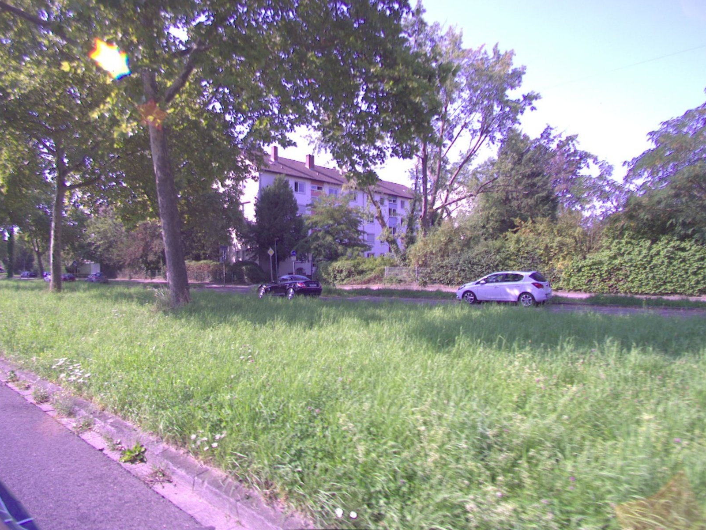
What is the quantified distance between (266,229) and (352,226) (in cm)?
1091

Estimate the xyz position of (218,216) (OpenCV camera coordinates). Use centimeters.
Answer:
(-1234, -432, 3991)

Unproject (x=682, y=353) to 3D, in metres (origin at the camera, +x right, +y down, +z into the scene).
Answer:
(3.92, 1.03, 5.40)

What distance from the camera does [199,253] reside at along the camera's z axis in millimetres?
52011

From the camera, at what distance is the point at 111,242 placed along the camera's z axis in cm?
6540

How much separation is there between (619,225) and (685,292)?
398 cm

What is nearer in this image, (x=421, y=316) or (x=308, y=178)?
(x=421, y=316)

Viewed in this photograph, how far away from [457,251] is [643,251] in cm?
959

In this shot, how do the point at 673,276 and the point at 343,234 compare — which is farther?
the point at 343,234

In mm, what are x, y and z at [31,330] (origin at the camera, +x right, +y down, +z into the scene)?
(-5875, 1164, 7841)

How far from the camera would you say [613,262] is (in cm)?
2198

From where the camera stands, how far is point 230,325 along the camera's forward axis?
8095 millimetres

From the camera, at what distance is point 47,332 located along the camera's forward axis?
7515 mm

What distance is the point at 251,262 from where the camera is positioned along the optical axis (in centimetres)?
4971

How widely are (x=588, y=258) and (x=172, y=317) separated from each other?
2145 cm

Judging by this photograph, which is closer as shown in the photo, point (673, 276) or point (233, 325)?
point (233, 325)

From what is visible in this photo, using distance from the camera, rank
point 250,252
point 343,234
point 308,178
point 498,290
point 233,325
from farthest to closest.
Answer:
1. point 308,178
2. point 250,252
3. point 343,234
4. point 498,290
5. point 233,325

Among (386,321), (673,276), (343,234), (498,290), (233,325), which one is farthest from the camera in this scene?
(343,234)

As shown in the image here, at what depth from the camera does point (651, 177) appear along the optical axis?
2138 centimetres

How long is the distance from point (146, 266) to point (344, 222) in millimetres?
34079

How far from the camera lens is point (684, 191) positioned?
767 inches

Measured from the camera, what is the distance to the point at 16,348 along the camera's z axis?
6978 millimetres

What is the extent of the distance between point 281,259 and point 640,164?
35370mm
